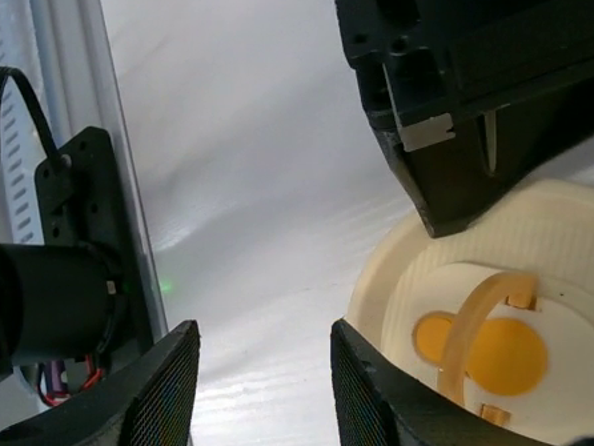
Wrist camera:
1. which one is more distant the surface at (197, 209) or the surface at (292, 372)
The surface at (197, 209)
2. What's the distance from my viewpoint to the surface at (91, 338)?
26.7 cm
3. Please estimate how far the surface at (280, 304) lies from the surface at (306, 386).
3.8 cm
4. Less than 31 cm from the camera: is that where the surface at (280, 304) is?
Yes
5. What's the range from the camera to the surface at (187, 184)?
27.3 cm
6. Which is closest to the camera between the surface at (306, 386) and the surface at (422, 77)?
The surface at (422, 77)
